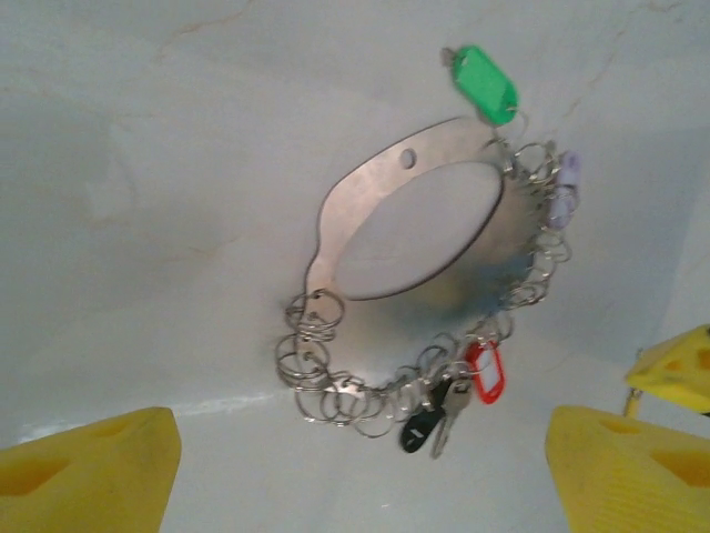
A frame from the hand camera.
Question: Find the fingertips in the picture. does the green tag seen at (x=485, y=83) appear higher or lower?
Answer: higher

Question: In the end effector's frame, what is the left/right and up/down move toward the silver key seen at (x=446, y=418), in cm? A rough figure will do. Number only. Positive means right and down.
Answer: [5, 12]

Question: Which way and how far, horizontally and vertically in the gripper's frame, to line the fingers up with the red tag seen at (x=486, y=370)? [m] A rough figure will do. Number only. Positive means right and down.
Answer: [0.08, 0.10]

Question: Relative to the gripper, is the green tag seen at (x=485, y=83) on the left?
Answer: no

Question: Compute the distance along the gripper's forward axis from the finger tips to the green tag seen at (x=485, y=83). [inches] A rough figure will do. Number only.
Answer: 6

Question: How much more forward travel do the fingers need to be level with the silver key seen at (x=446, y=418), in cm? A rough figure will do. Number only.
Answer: 12

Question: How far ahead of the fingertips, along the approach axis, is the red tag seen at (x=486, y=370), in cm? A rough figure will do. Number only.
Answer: 15

